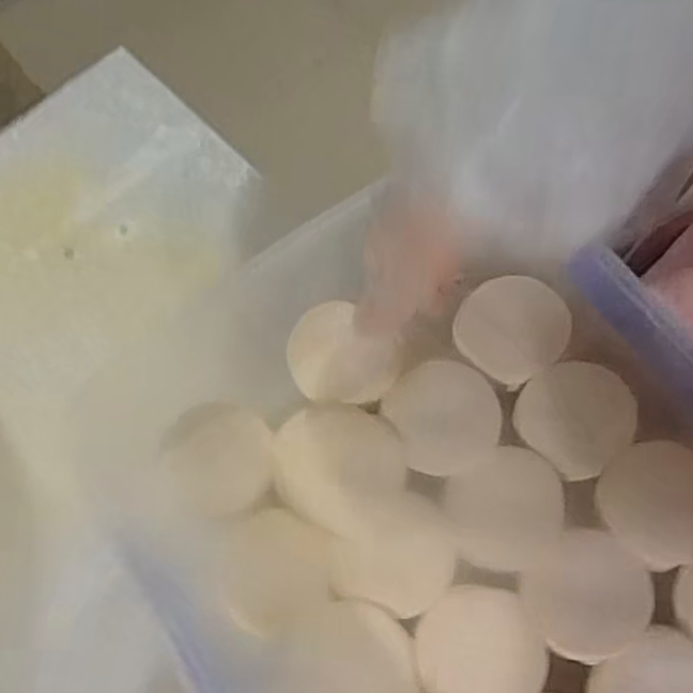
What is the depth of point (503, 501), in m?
0.429
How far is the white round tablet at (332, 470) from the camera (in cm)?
43.2
